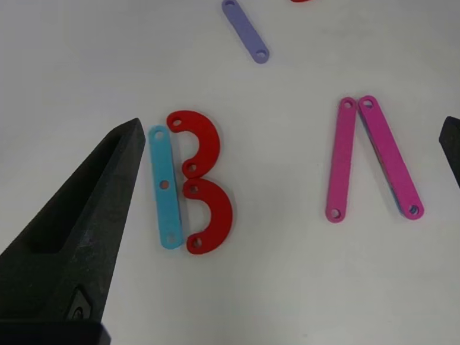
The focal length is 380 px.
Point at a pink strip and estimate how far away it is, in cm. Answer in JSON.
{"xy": [386, 149], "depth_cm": 37.7}
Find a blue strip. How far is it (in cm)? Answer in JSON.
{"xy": [165, 185], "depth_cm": 36.9}
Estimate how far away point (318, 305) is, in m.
0.345
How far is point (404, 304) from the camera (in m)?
0.345
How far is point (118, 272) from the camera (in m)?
0.353
